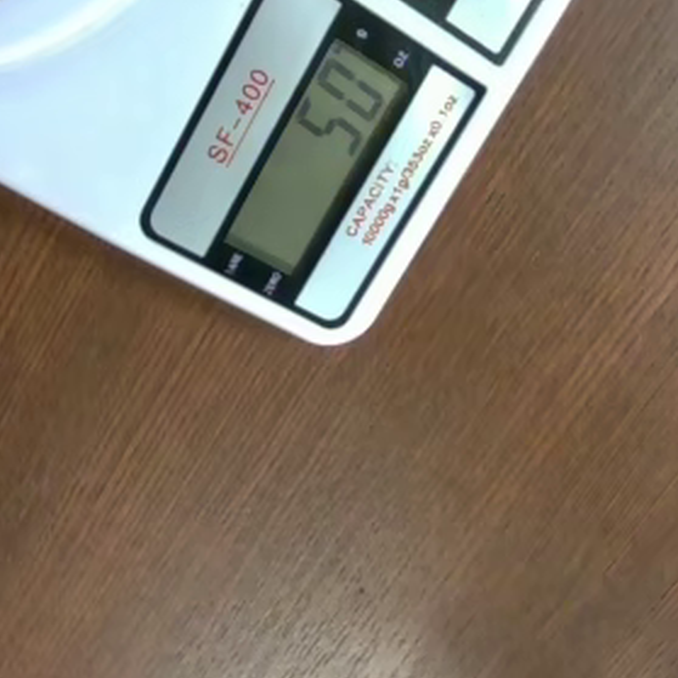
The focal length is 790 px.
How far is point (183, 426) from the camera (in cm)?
21.9
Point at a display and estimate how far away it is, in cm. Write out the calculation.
Location: (356, 95)
Endpoints: (253, 256), (373, 62)
Span in pixels = √((373 - 253)² + (256 - 62)²) = 228 px
Real span ≈ 5.2 cm
Depth = focal length × real span / span in pixels = 790 × 5.2 / 228 = 18.0 cm
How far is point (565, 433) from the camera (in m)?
0.226
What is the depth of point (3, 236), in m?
0.202
